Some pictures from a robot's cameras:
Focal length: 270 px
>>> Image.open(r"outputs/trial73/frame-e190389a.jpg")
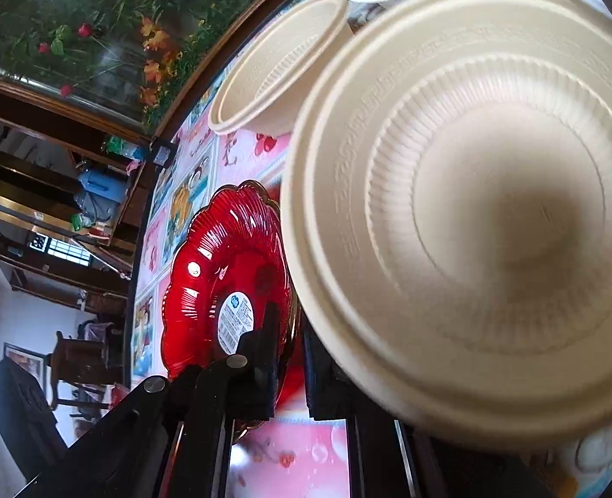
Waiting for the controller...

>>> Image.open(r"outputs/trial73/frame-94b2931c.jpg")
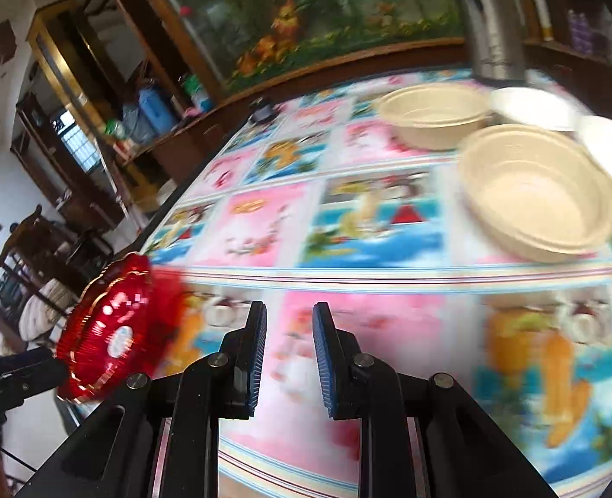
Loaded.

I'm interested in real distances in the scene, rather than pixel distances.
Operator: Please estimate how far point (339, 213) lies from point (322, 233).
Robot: 2.9 centimetres.
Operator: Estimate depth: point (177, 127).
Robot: 134.2 centimetres.
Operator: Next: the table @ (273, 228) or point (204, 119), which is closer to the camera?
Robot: The table @ (273, 228).
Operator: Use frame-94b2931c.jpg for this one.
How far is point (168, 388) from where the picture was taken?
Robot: 6.6 centimetres.
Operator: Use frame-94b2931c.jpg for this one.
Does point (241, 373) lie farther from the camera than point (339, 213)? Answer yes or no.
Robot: No.
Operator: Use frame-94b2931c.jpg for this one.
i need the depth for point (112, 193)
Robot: 309.9 centimetres.
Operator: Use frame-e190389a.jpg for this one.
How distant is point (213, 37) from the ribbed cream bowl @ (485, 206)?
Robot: 126.6 centimetres.
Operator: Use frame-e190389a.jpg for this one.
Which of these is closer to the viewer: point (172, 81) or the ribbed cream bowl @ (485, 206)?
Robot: The ribbed cream bowl @ (485, 206).
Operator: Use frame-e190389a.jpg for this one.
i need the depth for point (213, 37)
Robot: 84.2 centimetres.
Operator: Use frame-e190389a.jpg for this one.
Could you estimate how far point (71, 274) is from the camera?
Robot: 259.9 centimetres.
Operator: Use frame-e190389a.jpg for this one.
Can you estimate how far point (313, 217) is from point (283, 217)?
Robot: 1.1 centimetres.
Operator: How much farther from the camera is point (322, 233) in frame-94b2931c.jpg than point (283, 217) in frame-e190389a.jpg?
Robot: 15.5 centimetres.
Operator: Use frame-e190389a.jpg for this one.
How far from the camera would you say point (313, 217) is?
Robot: 8.8 centimetres.
